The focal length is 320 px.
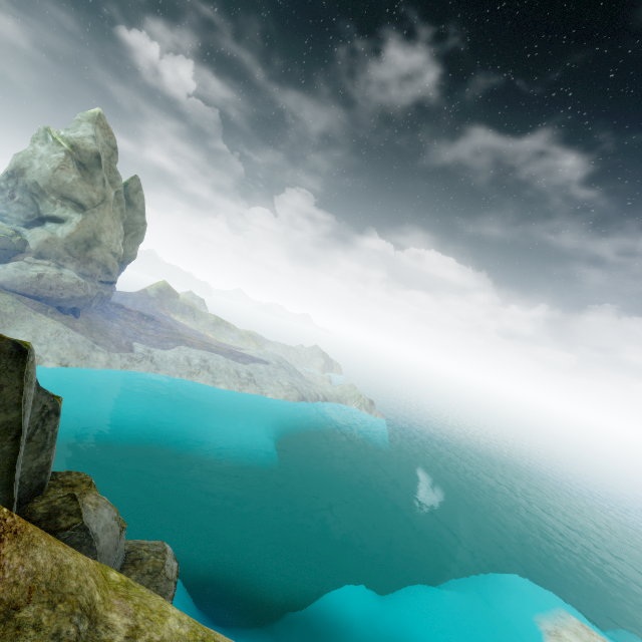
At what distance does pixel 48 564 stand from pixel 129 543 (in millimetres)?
11806

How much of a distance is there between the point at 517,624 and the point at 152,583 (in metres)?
23.0

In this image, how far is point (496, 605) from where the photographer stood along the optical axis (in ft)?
73.4

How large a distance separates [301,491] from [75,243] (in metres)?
46.0

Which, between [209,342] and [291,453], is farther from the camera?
[209,342]

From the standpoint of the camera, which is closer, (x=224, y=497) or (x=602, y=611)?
(x=224, y=497)

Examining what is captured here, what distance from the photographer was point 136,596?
715 centimetres

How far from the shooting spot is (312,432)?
54.9 m

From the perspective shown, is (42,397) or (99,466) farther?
(99,466)

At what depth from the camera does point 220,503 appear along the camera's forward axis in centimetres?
3400

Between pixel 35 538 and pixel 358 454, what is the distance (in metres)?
57.2

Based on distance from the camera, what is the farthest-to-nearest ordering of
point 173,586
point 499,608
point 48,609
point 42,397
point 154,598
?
point 499,608, point 173,586, point 42,397, point 154,598, point 48,609

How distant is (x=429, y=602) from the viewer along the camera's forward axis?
20812 mm

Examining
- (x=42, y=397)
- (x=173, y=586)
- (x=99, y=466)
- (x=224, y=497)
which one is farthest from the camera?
(x=224, y=497)

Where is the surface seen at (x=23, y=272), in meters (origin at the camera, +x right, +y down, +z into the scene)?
(-34.37, -5.62, 37.09)

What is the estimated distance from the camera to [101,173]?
48.0 metres

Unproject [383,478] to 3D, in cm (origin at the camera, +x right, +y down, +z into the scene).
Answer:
(1055, 2658, 5400)

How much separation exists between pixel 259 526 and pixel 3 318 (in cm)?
3515

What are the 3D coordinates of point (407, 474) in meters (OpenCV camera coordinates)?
(17.25, 30.61, 63.81)

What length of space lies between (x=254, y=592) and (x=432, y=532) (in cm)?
2845

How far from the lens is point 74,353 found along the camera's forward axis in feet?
121

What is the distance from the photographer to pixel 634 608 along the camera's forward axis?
147 ft

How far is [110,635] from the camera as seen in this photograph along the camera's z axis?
18.1 feet
